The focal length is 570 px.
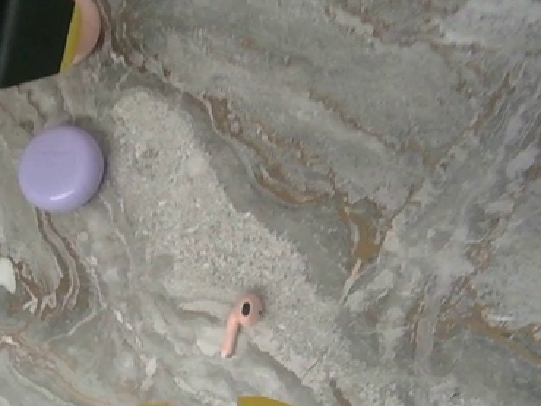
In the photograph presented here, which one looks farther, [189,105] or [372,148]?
[189,105]

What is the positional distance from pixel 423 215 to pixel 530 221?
4.4cm

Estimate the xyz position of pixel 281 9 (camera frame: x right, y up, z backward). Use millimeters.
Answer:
(5, 106, -318)

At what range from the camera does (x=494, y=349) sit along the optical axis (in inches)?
10.02

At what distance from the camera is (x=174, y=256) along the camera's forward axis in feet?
0.955

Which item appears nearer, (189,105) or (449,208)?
(449,208)

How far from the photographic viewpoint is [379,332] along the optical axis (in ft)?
0.867

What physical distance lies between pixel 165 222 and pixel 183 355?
69mm

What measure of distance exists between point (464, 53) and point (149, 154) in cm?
16.7

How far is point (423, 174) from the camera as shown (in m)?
0.280

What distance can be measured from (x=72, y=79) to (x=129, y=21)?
4.9cm

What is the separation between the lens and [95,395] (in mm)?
279

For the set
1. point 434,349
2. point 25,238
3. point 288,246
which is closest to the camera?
point 434,349

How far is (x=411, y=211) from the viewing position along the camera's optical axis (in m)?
0.276

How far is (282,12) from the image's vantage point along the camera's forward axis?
0.317 meters

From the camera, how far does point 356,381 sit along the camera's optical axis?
0.260 m

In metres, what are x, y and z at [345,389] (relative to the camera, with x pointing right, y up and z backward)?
(0.033, -0.083, -0.260)

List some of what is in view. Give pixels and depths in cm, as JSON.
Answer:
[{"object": "pink earbud", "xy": [237, 324], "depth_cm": 27.3}, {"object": "lilac case", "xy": [60, 170], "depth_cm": 29.4}]
